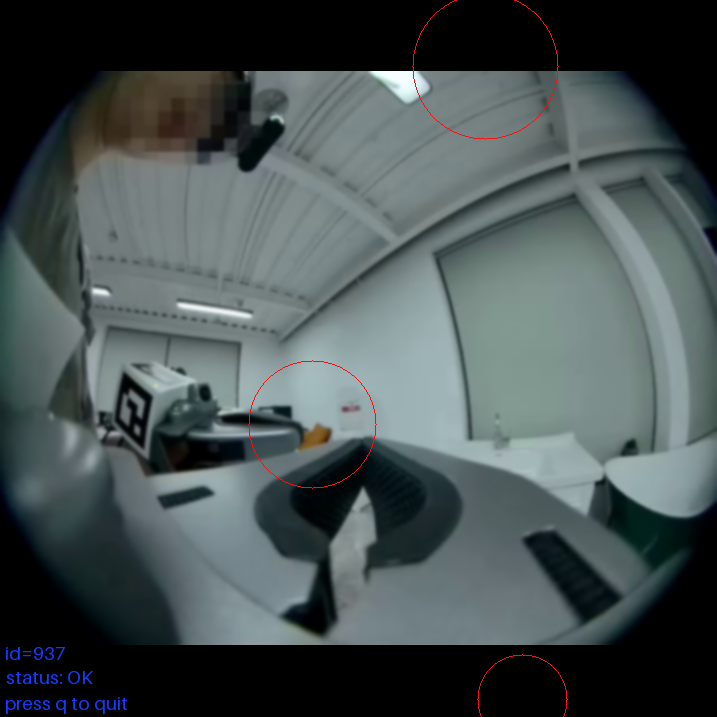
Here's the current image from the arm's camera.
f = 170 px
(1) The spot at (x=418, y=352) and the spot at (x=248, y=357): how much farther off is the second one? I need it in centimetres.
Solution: That's about 239 cm.
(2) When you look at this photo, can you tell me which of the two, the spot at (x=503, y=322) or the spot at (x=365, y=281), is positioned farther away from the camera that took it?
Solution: It's the spot at (x=365, y=281).
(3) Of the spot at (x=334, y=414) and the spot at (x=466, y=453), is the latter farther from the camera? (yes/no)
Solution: No.
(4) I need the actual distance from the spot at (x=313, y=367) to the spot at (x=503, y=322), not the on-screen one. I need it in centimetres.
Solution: They're about 277 cm apart.
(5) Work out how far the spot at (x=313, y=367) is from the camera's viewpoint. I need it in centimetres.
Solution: 298 cm or so.
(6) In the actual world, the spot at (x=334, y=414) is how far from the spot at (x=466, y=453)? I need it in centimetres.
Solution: Looks like 177 cm.
